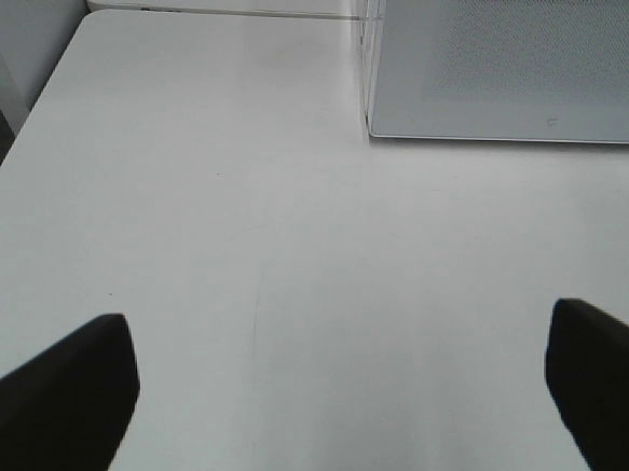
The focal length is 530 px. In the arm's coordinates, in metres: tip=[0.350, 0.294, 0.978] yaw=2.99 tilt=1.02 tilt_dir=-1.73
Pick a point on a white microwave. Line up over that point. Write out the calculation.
White microwave: at (518, 74)
Spot straight below the gripper: below the picture
Gap right in the picture: about 0.162 m
Gap up in the picture: about 0.349 m
Picture right, in the arm's axes = (cos(yaw), sin(yaw)) = (cos(2.99), sin(2.99)) = (-0.989, 0.151)
Picture up, in the arm's axes = (-sin(yaw), cos(yaw)) = (-0.151, -0.989)
Move = gap right * picture right + gap up * picture up = 0.162 * (-0.989, 0.151) + 0.349 * (-0.151, -0.989) = (-0.213, -0.321) m
Target = tip + move = (0.350, 0.294) + (-0.213, -0.321) = (0.137, -0.027) m
Length of the move = sqrt((-0.213)^2 + (-0.321)^2) = 0.385 m
Lined up before the move (within 0.02 m)? 0.385 >= 0.02, so no
